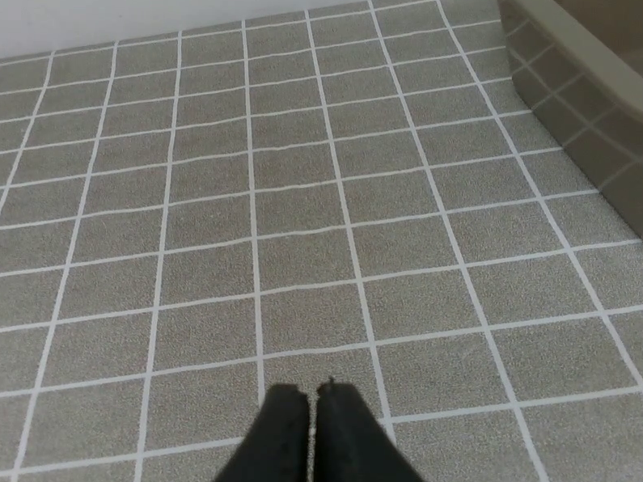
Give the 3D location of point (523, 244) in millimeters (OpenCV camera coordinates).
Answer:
(94, 2, 344)

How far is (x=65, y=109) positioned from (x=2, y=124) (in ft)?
0.132

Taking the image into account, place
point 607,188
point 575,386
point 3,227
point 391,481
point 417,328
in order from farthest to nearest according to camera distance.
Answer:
1. point 3,227
2. point 607,188
3. point 417,328
4. point 575,386
5. point 391,481

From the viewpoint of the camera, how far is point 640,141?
0.294 metres

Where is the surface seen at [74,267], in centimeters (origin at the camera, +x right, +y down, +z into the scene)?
(-12.1, 1.3, 35.5)

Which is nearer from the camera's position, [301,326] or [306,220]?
[301,326]

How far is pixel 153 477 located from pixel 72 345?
8.1 cm

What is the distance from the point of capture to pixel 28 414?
290 mm

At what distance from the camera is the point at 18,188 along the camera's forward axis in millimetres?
411

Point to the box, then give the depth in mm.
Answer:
(623,84), 267 mm

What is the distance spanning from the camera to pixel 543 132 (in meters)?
0.411

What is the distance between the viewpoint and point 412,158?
1.320 ft

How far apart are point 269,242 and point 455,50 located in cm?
21.4

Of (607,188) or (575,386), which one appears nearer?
(575,386)

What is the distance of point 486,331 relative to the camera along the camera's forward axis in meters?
0.305

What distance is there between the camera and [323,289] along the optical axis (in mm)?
331

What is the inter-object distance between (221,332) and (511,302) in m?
0.126

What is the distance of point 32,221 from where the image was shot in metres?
0.386
